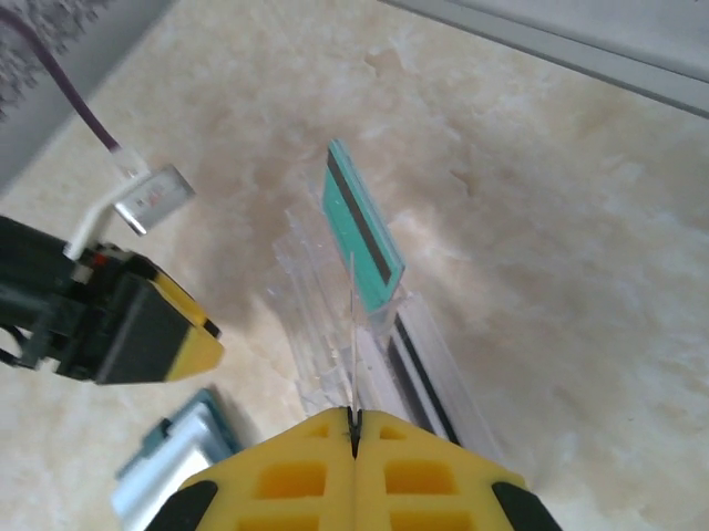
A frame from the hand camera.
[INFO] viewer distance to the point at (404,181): 34.0 cm
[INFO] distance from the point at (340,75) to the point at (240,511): 41.2 cm
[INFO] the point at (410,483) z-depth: 7.2 cm
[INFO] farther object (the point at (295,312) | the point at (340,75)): the point at (340,75)
